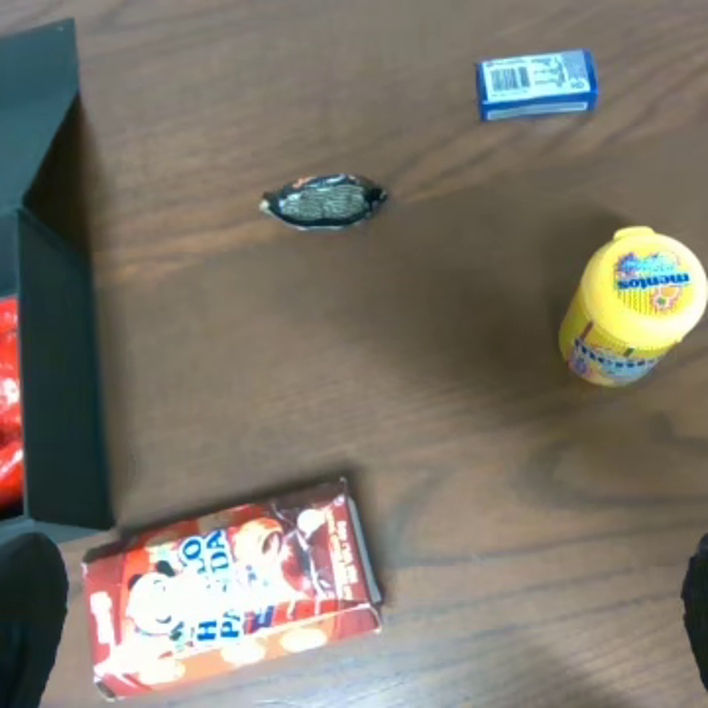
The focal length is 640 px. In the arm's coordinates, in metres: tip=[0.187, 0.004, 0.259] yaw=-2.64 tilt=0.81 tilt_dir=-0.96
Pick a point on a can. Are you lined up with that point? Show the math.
Can: at (638, 305)
Going straight down, the gripper lands at: (429, 597)
Offset right in the image ~ 0.102 m
Offset up in the image ~ 0.125 m
Image right, in the arm's axes = (cos(yaw), sin(yaw)) = (cos(-2.64), sin(-2.64)) = (-0.877, -0.481)
Image up, in the arm's axes = (-sin(yaw), cos(yaw)) = (0.481, -0.877)
Move = offset right * image right + offset up * image up = 0.102 * (-0.877, -0.481) + 0.125 * (0.481, -0.877) = (-0.029, -0.159) m
Goal = tip + move = (0.187, 0.004) + (-0.029, -0.159) = (0.158, -0.155) m
Distance to move = sqrt((-0.029)**2 + (-0.159)**2) = 0.162 m
Lined up (within 0.02 m)? 0.162 >= 0.02, so no
